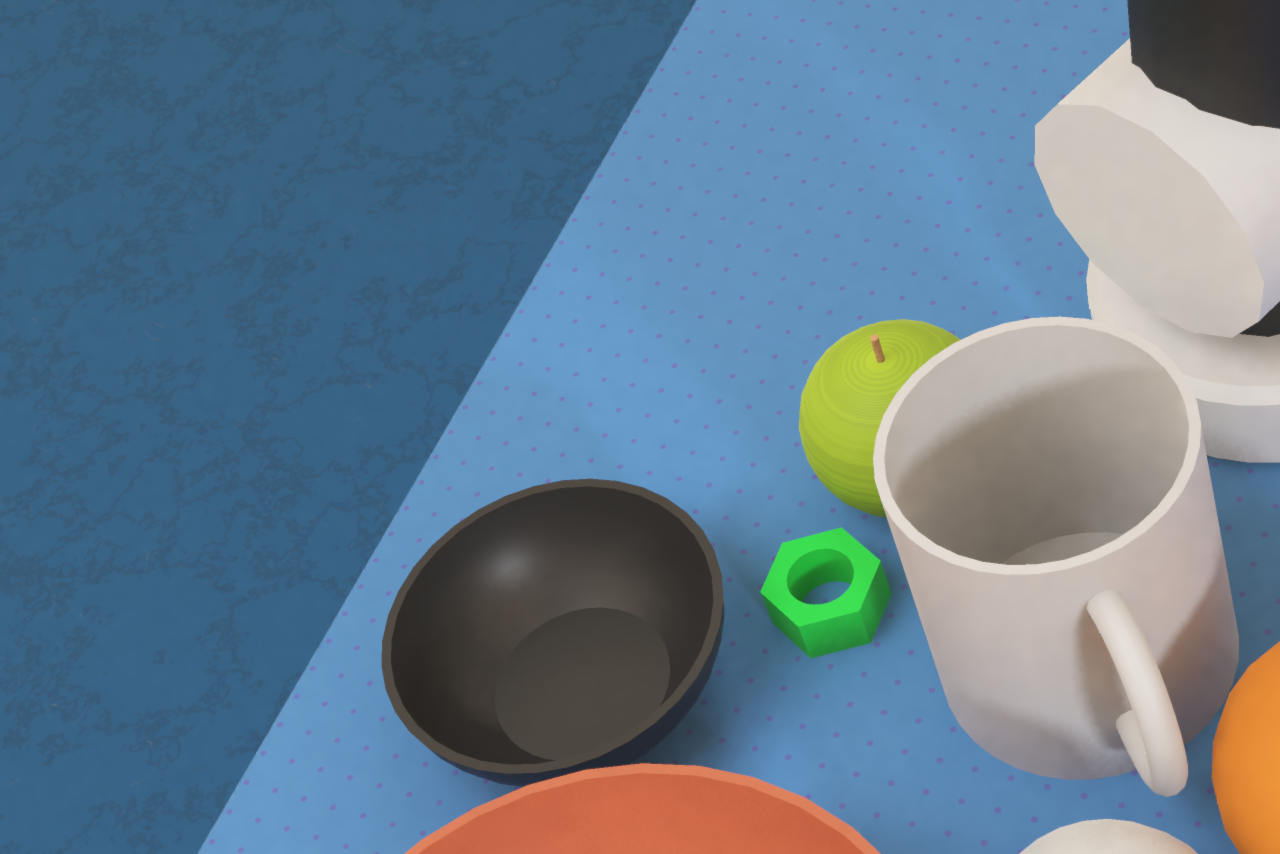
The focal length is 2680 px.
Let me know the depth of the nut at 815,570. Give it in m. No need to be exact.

0.81

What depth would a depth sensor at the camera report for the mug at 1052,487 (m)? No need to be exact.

0.78

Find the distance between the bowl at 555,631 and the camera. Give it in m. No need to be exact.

0.83

